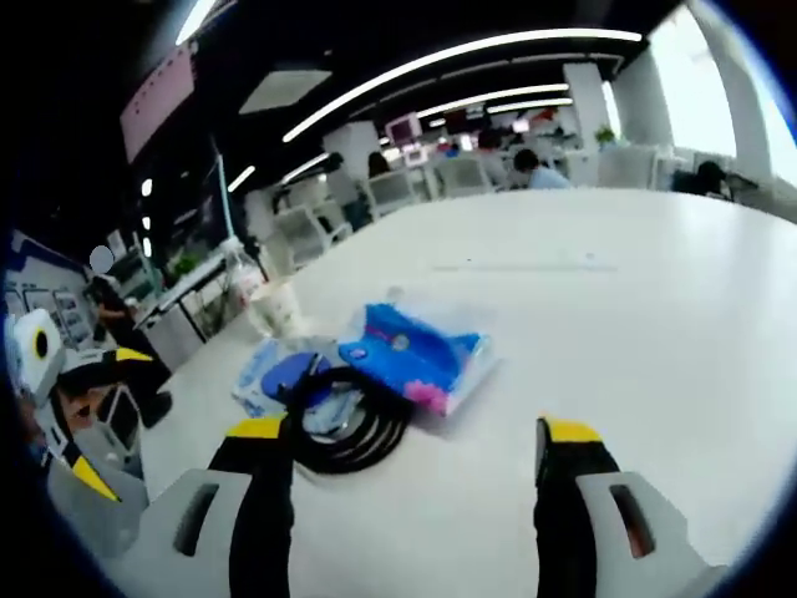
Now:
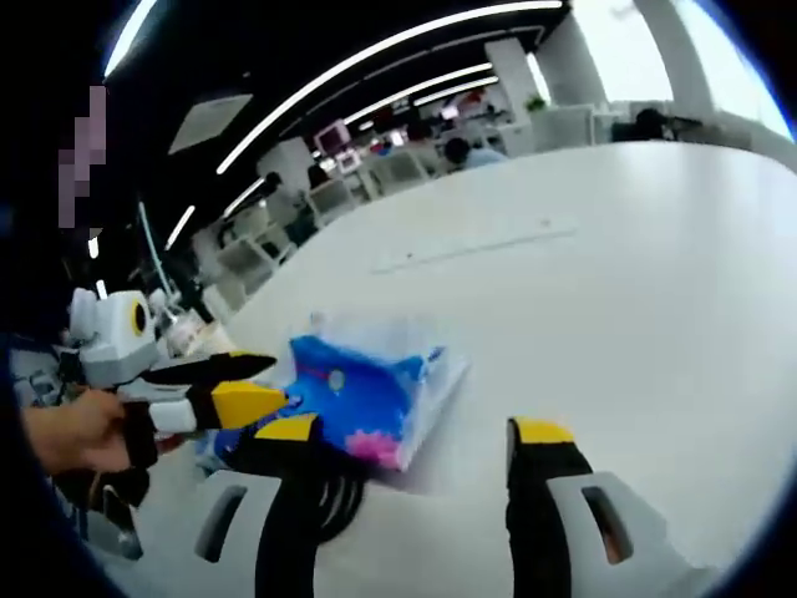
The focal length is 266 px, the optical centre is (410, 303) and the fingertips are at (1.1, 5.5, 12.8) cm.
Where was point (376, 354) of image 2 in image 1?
[439, 328]
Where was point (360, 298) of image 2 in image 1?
[422, 286]
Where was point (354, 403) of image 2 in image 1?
[413, 361]
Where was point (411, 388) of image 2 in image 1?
[464, 357]
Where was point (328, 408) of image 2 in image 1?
[389, 361]
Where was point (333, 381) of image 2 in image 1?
[397, 343]
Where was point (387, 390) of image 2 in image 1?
[443, 356]
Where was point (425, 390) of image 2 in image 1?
[475, 361]
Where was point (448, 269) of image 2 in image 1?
[502, 278]
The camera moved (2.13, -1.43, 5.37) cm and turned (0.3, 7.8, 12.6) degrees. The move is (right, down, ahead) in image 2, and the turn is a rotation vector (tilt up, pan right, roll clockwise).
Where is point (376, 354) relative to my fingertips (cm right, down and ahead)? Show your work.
Match in image 1: (439, 328)
Lens distortion: small
With the camera's turn undone = (439, 328) rotated by (-0.3, -7.8, -12.6) degrees = (408, 326)
Parallax in x = 408 - 376 = 32 px
Pixels from centre = 408 - 410 = -2 px
Depth = (focal length × move right - pixels from centre × move ahead) / parallax = (266 × 2.13 - (-2) × 5.37) / 32 = (566.58 - (-10.74)) / 32 = 577.32 / 32 = 18.0 cm
Right of the camera = (x - centre x) × depth / focal length = (376 - 410) × 18.0 / 266 = -2.3 cm
Down from the camera = (y - centre y) × depth / focal length = (354 - 303) × 18.0 / 266 = 3.5 cm
From the fingertips = (right, down, depth) - fingertips = (-2.3, 3.5, 18.0) - (1.1, 5.5, 12.8) = (-3.4, -2.0, 5.2) cm
Between the fingers? no
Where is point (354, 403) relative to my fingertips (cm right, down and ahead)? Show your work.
Match in image 1: (413, 361)
Lens distortion: too large to triangulate
Estimated depth ≈ 16.3 cm
Right of the camera ≈ -3.7 cm
Down from the camera ≈ 6.5 cm
From the fingertips = (right, down, depth) - fingertips = (-3.7, 6.5, 16.3) - (1.1, 5.5, 12.8) = (-4.8, 1.0, 3.5) cm
Between the fingers? no
